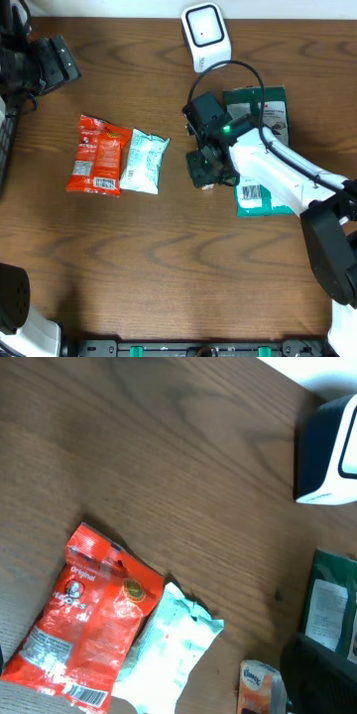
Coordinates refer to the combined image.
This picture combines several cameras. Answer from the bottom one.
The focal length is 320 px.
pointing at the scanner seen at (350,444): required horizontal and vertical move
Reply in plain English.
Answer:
23.5 cm to the right and 0.8 cm up, roughly.
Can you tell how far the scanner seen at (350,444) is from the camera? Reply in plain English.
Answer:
Maybe 35.4 cm.
